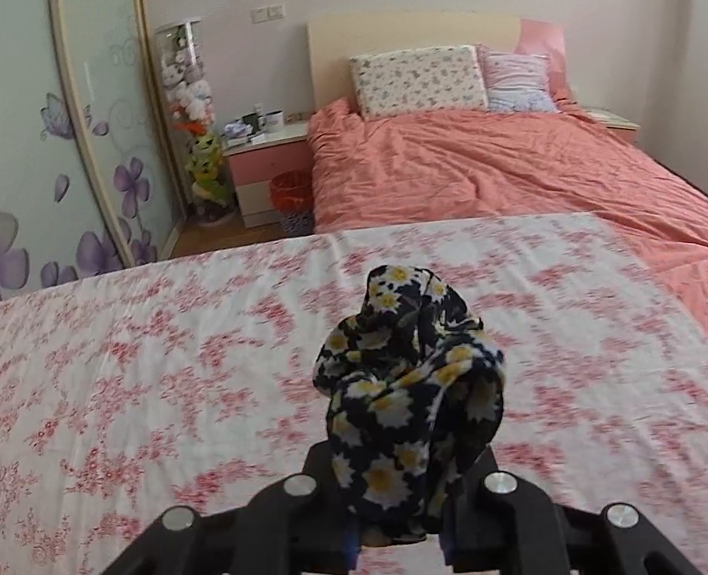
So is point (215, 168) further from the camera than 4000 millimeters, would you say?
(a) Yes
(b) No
b
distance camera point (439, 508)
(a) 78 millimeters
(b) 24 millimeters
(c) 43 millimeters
a
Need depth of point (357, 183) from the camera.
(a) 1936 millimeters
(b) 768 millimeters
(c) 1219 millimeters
c
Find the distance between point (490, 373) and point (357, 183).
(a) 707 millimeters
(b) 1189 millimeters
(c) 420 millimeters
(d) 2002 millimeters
b
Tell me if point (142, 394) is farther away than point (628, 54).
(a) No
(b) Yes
a
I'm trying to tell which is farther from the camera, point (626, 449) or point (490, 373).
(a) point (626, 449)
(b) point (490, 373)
a
